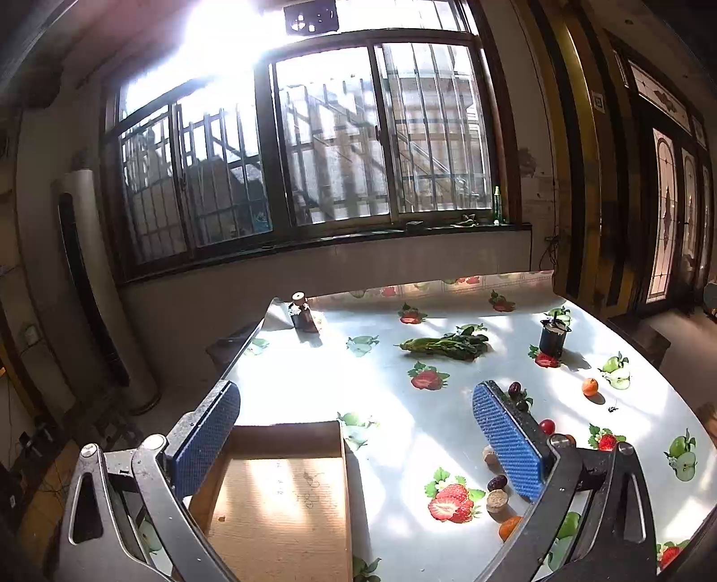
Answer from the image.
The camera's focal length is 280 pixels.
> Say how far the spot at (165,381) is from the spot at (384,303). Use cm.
200.8cm
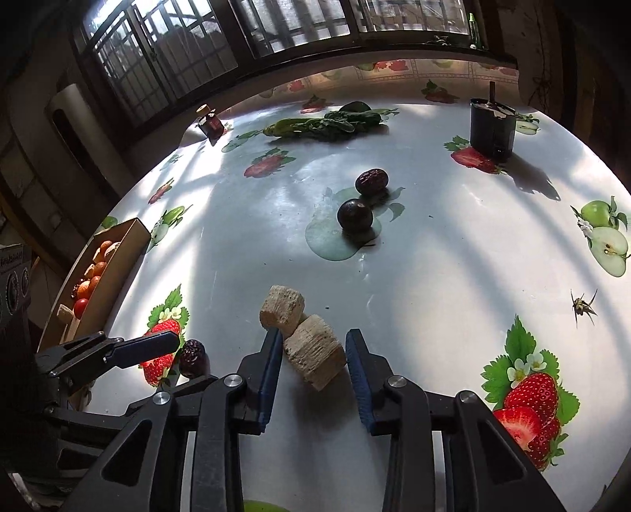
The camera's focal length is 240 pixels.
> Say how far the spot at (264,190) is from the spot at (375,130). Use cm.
17.7cm
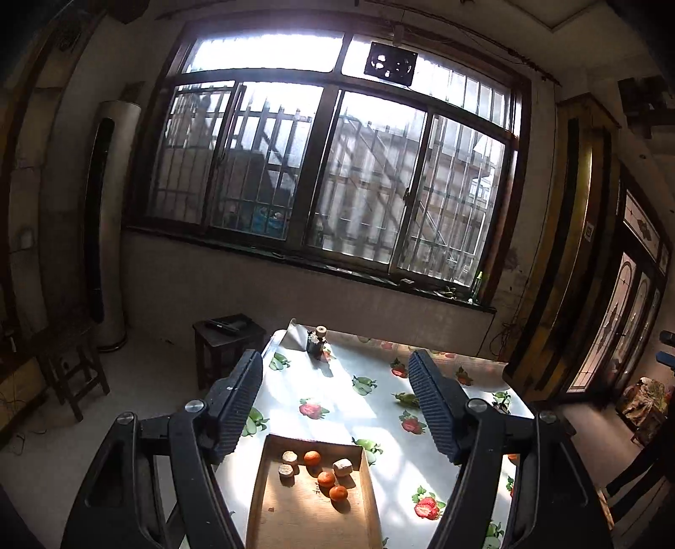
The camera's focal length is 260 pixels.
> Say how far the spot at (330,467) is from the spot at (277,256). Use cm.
122.8cm
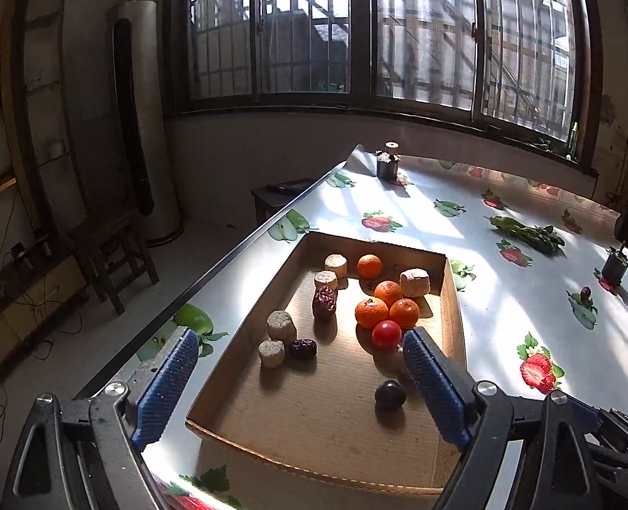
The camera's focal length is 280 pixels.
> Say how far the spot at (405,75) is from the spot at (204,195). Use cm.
153.3cm
